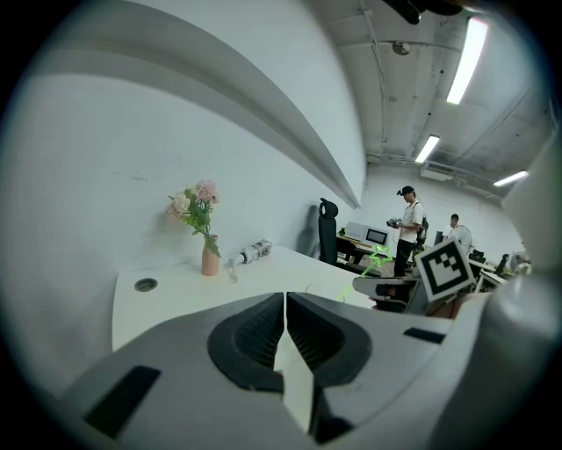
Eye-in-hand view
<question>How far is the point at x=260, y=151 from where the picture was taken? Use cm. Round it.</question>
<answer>60 centimeters</answer>
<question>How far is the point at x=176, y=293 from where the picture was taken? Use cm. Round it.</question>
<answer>27 centimeters</answer>
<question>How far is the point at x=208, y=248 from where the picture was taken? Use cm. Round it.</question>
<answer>37 centimeters</answer>
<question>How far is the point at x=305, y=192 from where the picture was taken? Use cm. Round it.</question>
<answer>105 centimeters</answer>
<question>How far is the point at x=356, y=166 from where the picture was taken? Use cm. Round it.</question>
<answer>204 centimeters</answer>
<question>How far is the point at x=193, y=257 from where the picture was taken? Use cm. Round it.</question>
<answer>45 centimeters</answer>
